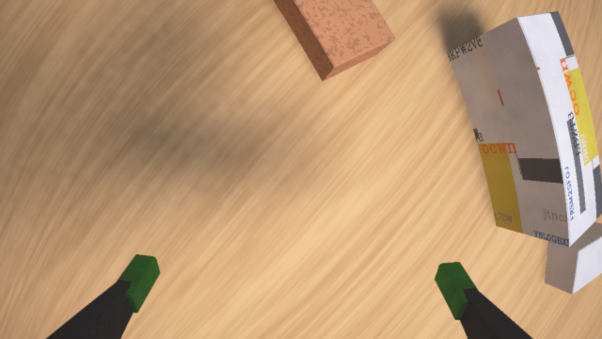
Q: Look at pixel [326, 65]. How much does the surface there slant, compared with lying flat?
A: 90°.
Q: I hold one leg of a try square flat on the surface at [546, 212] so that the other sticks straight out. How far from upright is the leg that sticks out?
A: 90°.
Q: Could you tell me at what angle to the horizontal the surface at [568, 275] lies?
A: 90°.
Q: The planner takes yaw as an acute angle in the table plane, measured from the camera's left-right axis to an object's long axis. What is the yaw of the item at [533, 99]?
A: 69°.
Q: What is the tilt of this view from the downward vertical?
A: 8°.
